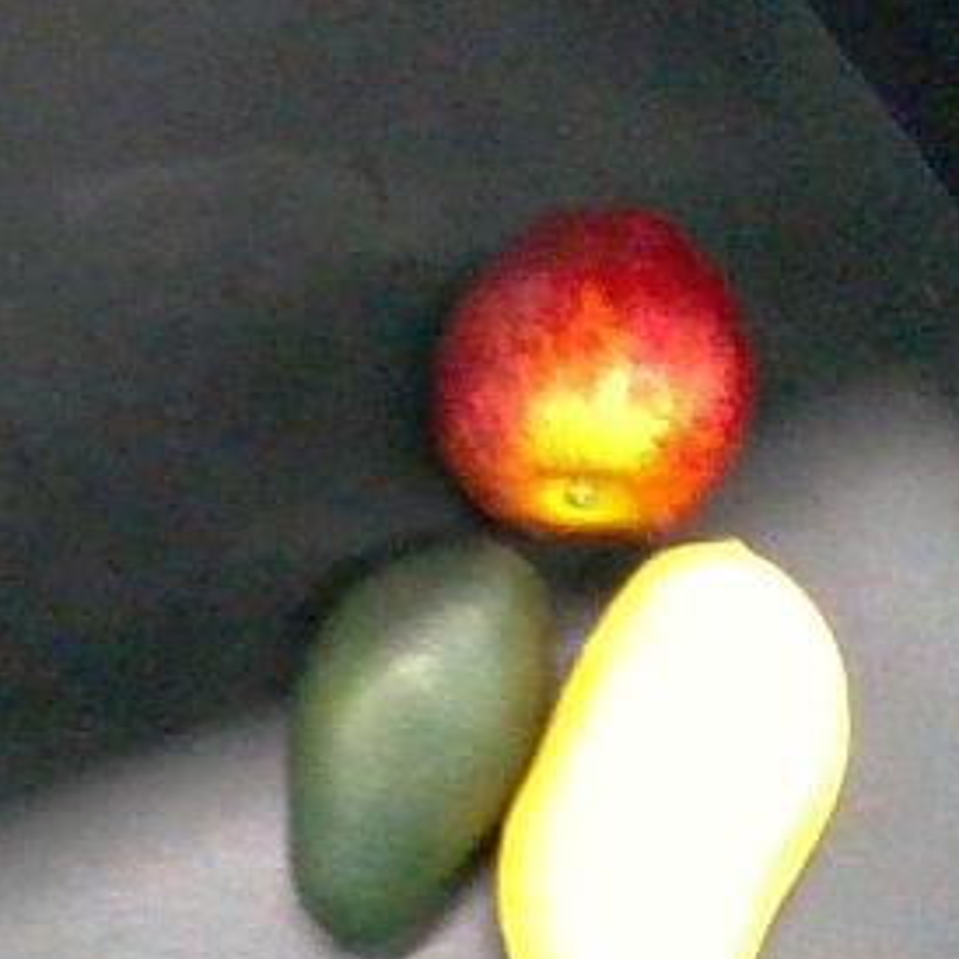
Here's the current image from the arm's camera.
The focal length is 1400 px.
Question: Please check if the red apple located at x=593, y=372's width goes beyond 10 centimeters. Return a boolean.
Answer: false

